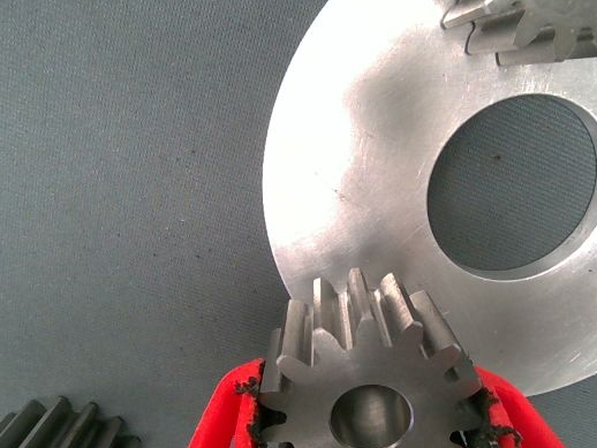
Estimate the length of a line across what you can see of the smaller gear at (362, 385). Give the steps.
Real span ≈ 3.9 cm
Endpoints: (262, 385), (478, 385)
Span in pixels = 478 - 262 = 216 px
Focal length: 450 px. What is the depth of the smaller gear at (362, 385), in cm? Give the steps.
Distance = focal length × real span / span in pixels = 450 × 3.9 / 216 = 8.1 cm
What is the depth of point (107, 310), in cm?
13.8
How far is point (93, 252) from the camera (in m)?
0.131
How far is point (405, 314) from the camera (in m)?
0.079
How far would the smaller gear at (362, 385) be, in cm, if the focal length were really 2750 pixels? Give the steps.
Distance = focal length × real span / span in pixels = 2750 × 3.9 / 216 = 49.7 cm
